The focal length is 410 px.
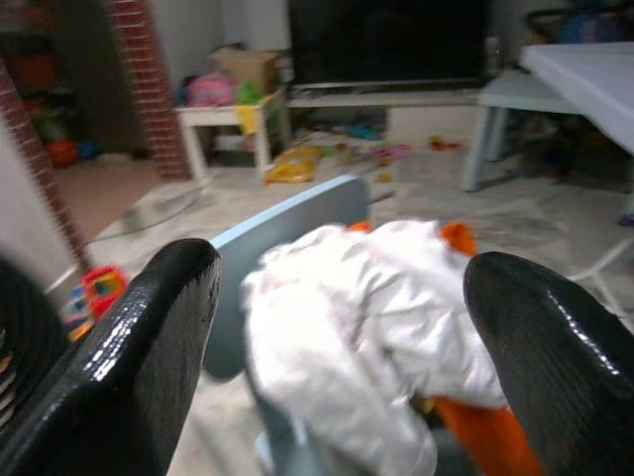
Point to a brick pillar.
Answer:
(138,79)

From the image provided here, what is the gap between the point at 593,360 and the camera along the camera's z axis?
59mm

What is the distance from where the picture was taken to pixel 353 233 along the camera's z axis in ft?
1.35

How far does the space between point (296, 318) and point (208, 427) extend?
2.536ft

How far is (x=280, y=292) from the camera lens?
0.37 meters

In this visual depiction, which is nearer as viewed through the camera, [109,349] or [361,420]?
[109,349]

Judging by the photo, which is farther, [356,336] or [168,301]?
[356,336]

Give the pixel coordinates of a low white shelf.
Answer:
(227, 123)

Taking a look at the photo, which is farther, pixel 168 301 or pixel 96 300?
pixel 96 300

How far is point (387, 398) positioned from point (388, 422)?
20 millimetres

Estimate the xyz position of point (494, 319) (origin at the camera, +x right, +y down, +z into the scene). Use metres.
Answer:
(0.039, 0.018, 0.089)

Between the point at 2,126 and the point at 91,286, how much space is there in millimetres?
527

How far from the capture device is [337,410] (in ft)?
1.04

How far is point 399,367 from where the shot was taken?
11.96 inches

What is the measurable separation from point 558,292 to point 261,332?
322 millimetres

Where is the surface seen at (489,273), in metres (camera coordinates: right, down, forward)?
(0.039, 0.008, 0.091)

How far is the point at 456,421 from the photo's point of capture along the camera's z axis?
308 mm

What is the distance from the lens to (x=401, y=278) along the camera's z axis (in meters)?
0.34

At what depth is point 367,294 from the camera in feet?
1.07
